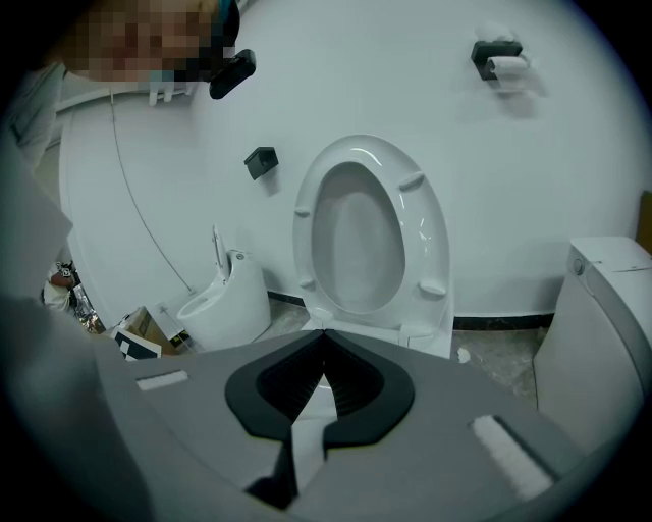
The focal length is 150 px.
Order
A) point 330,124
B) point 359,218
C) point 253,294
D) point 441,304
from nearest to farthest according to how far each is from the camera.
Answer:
point 441,304 < point 359,218 < point 330,124 < point 253,294

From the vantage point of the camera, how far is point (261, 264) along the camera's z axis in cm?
128.1

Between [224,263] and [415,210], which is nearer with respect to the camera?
[415,210]

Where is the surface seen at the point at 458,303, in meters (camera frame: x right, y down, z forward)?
(0.609, 0.219, 0.564)

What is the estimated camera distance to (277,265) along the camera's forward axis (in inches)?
45.65

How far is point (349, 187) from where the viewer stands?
33.0cm

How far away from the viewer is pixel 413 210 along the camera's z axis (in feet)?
0.76

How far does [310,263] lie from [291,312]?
95.8 cm

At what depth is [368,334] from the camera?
311mm

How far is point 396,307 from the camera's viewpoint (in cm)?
27.6

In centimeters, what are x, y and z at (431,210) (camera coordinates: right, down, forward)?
(17.1, -7.4, 21.8)

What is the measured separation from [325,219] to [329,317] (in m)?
0.25

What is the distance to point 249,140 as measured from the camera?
780 mm

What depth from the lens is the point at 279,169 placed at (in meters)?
0.77

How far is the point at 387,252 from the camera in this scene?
1.048 feet

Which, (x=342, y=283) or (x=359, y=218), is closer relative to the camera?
(x=359, y=218)

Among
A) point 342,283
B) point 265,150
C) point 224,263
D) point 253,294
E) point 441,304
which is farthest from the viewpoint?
point 253,294

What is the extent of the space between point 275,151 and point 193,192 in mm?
1182

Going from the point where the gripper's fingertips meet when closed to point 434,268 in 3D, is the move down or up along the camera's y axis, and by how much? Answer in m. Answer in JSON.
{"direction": "up", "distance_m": 0.031}

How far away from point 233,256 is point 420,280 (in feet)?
3.32

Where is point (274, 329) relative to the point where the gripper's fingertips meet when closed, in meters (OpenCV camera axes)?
(-0.382, 0.497, 0.937)

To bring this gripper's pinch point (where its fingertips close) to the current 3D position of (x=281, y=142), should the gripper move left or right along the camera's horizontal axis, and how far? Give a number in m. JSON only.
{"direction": "left", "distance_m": 0.231}

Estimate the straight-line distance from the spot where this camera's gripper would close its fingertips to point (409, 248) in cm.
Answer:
20.7

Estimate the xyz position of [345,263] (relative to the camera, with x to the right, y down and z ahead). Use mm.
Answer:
(48, 20, 387)

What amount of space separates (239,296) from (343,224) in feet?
2.74

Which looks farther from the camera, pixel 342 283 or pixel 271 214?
pixel 271 214

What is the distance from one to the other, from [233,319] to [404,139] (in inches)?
49.21
